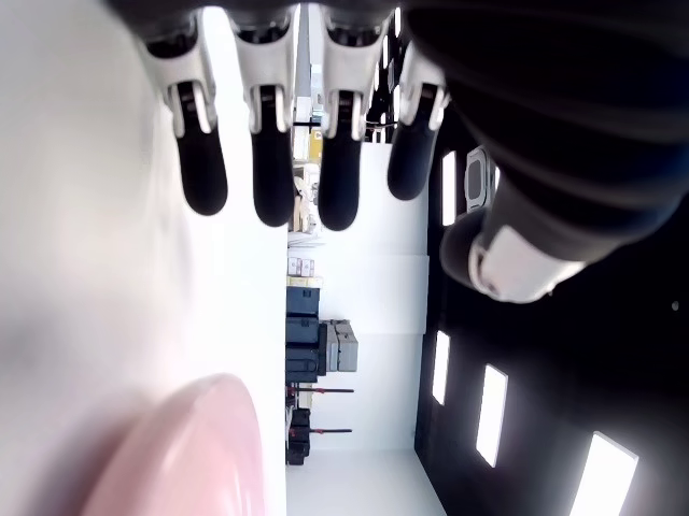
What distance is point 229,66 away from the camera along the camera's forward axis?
0.206 metres

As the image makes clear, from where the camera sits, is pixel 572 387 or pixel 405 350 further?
pixel 405 350

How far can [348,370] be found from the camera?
4115mm

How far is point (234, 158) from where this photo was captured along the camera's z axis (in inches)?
9.15

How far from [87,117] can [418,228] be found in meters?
4.643

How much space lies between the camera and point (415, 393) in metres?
4.706

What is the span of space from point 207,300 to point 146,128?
9.4 cm

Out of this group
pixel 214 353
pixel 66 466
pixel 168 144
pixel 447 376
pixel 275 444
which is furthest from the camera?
pixel 447 376

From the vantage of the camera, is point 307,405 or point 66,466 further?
point 307,405

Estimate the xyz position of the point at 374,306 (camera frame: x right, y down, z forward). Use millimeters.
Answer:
(331, 484, 4662)

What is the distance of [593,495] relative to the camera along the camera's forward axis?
1.918 meters

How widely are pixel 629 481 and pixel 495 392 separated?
1.661 m

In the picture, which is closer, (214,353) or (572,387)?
(214,353)

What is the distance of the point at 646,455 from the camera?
5.935 feet

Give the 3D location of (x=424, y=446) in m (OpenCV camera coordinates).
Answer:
(0.890, 2.012, 4.480)

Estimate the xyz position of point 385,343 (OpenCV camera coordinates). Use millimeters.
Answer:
(459, 872, 4665)

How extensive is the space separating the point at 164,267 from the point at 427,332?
4723mm

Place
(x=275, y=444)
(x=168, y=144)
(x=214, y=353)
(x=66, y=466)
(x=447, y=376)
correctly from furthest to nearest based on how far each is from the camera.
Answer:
(x=447, y=376), (x=275, y=444), (x=214, y=353), (x=168, y=144), (x=66, y=466)

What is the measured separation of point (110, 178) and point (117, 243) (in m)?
0.016

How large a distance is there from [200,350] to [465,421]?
13.284 ft

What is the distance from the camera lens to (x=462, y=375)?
157.37 inches

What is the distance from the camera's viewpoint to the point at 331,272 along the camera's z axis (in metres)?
4.629

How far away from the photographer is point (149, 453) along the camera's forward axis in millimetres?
60
